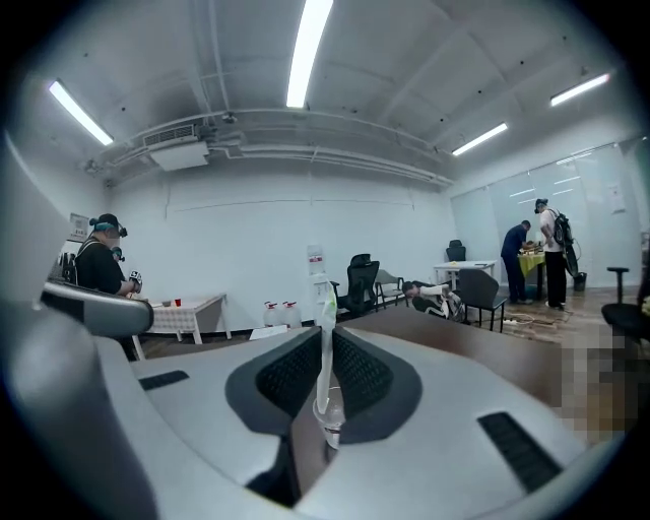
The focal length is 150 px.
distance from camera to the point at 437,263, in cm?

about 361.6 centimeters

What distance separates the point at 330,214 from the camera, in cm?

about 288.4 centimeters

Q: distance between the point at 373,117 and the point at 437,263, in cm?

about 389.7 centimeters

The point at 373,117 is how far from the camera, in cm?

about 256.3 centimeters

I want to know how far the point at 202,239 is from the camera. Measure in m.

about 2.220 meters

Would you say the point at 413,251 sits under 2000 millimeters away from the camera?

no

